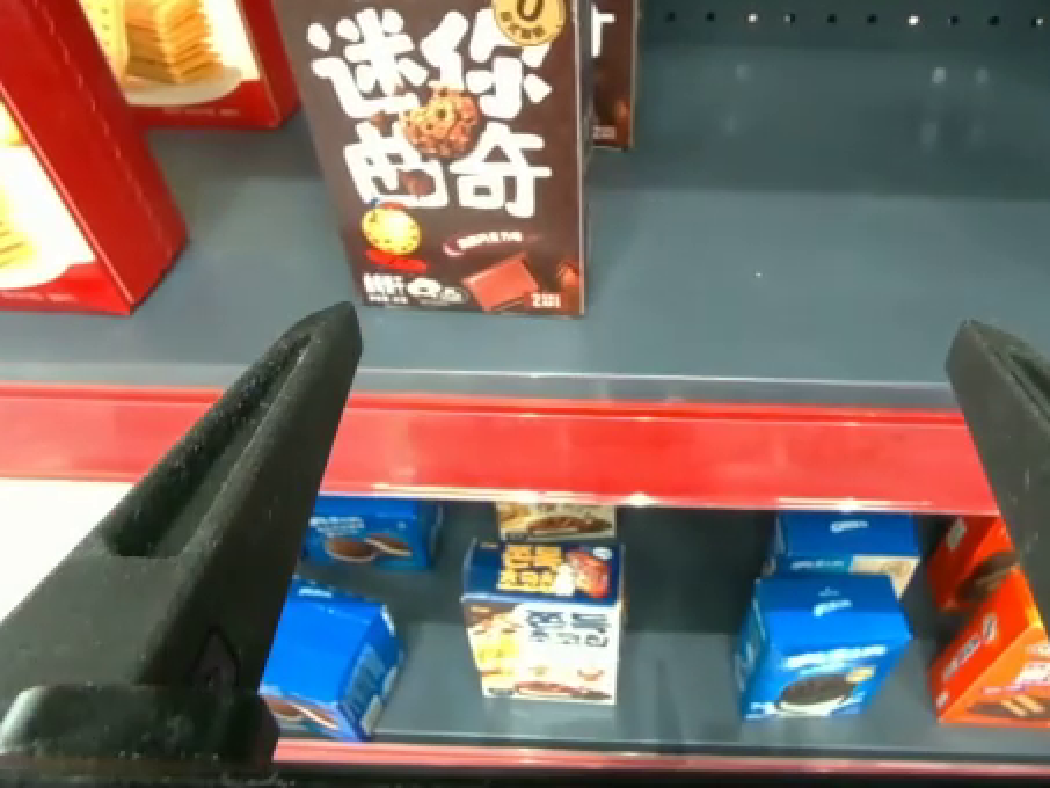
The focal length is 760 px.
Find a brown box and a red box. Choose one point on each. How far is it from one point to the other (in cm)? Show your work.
Brown box: pixel (436, 49), depth ≈ 23.0 cm
Red box: pixel (15, 209), depth ≈ 27.0 cm
Gap across the image ≈ 16.7 cm
Depth gap = 27.0 - 23.0 = 4.0 cm
Total distance = sqrt(gap across the image^2 + depth gap^2) = sqrt(16.7^2 + 4.0^2) = 17.2 cm
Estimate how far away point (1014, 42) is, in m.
0.46
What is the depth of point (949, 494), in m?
0.29
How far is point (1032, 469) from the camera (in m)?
0.10
